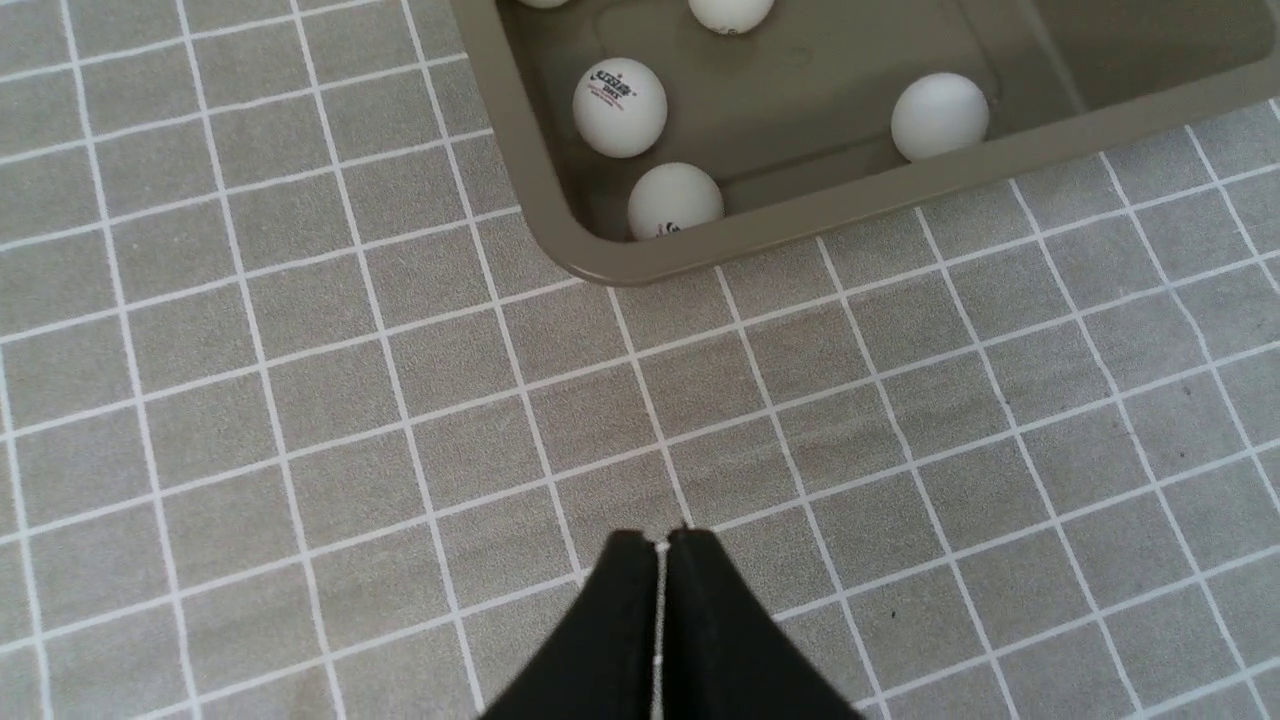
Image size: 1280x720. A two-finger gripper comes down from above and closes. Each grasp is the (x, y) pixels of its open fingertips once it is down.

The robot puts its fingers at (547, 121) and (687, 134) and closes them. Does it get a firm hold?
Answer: Yes

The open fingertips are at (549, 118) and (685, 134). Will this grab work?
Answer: Yes

